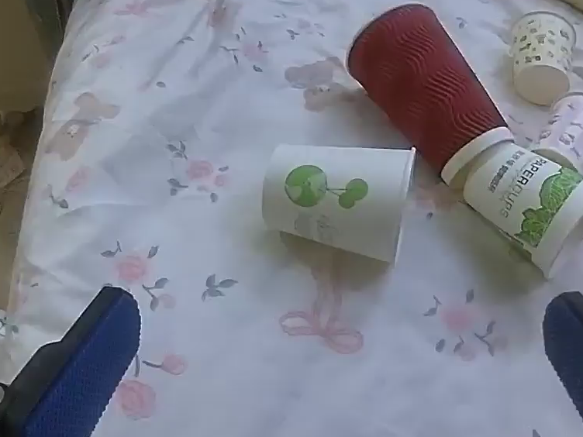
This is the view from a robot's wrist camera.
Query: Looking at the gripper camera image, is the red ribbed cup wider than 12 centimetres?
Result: Nope
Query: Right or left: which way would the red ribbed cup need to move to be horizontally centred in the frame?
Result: Left
